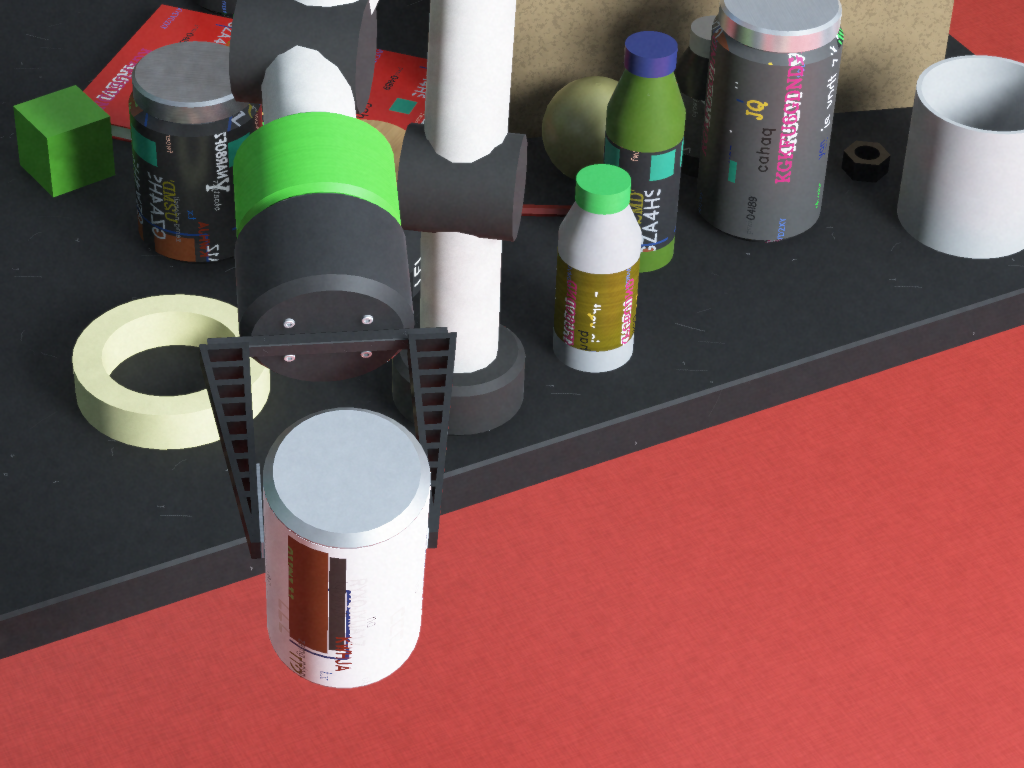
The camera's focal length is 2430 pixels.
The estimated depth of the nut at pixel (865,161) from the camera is 1.5 m.
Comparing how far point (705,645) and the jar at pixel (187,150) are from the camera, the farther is point (705,645).
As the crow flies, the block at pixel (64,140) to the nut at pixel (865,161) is 0.5 m.
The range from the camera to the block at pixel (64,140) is 1.5 m.
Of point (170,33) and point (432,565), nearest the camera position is point (170,33).
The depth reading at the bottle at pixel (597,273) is 1.3 m.
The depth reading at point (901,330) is 1.4 m.
